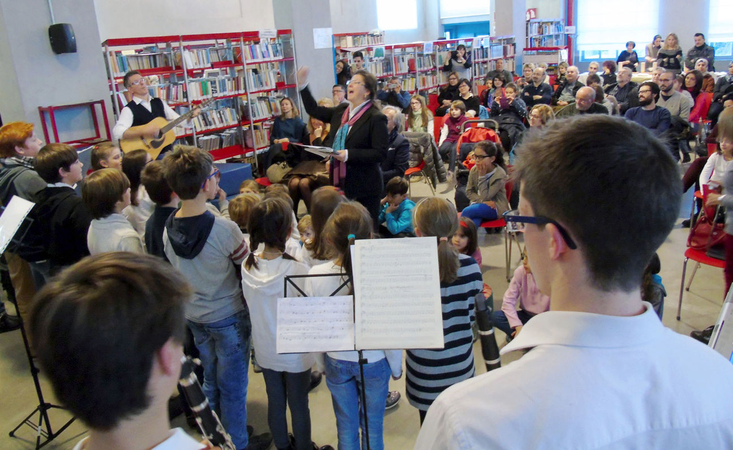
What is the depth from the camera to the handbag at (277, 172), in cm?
600.8
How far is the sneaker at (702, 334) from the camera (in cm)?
335.0
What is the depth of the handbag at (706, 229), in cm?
345.3
